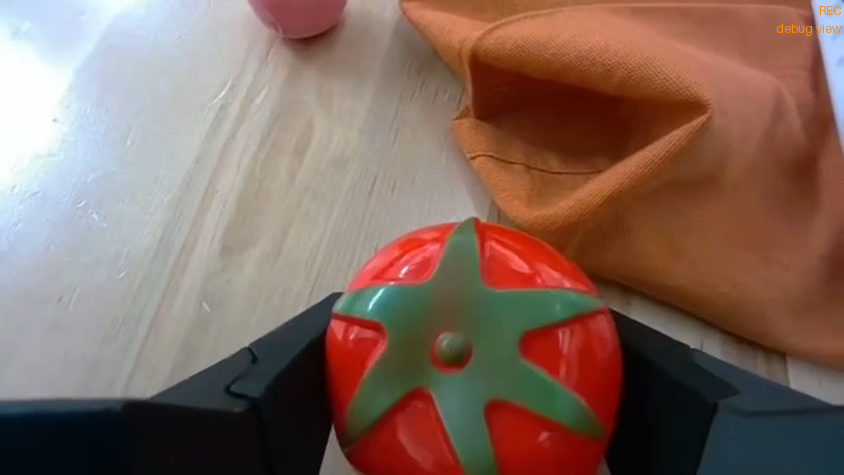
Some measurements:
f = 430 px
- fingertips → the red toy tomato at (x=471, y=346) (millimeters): 41
